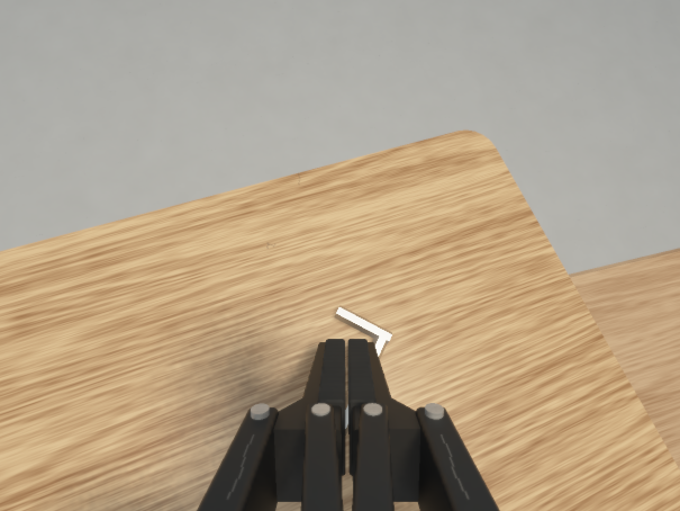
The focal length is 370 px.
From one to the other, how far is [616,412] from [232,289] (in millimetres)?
179

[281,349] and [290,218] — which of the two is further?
[290,218]

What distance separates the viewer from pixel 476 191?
19.6cm

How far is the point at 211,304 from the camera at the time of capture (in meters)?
0.162

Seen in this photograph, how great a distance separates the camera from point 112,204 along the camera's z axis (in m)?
1.078

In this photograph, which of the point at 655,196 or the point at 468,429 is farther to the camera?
the point at 655,196

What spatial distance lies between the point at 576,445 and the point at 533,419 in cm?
2.0

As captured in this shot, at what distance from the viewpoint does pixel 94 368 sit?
149 mm

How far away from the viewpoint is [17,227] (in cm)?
102.6

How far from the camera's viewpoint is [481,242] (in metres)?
0.186

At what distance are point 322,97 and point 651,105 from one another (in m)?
1.283

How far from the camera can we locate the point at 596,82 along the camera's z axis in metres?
1.453

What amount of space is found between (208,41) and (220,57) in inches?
3.42

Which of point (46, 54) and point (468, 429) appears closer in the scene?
point (468, 429)

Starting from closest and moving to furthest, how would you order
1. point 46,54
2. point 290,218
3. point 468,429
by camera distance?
point 468,429 → point 290,218 → point 46,54

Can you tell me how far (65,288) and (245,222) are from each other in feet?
0.259

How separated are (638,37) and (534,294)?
6.706 ft

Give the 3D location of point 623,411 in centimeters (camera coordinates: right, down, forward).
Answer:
(12.6, 6.9, 16.5)

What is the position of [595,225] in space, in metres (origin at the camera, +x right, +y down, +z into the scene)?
(0.845, -0.099, 1.230)

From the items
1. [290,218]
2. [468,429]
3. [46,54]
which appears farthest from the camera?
[46,54]

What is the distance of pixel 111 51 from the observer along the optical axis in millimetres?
1256

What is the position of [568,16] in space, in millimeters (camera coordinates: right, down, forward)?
(960, -1005, 1566)

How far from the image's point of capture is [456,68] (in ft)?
4.590
